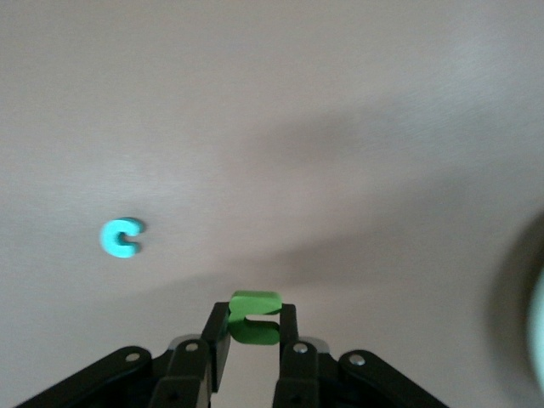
Let me check the distance from the small bright green foam letter at (255, 332) to the spot at (255, 224). Reply in plain English.
Measured in 3D, the distance from the small bright green foam letter at (255, 332) to the spot at (255, 224) is 80 mm.

What depth does the camera see the spot at (475, 358) at? Reply in plain English.
The distance from the camera to the spot at (475, 358) is 227 mm.

Is the camera more than 400 mm away from the small turquoise C-shaped letter at (121, 237)? Yes or no?
no

What is the distance between the spot at (233, 308) and the small turquoise C-shaped letter at (121, 237), measured point to point? Reply in plain English.
Taking depth into account, the spot at (233, 308) and the small turquoise C-shaped letter at (121, 237) are 105 mm apart.

quick q: the spot at (301, 221) farther from cam than the small bright green foam letter at (255, 332)? Yes or no?
yes

What's the depth to the spot at (380, 184)? Reply in plain English.
Measured from the camera, the spot at (380, 184) is 210 mm away.

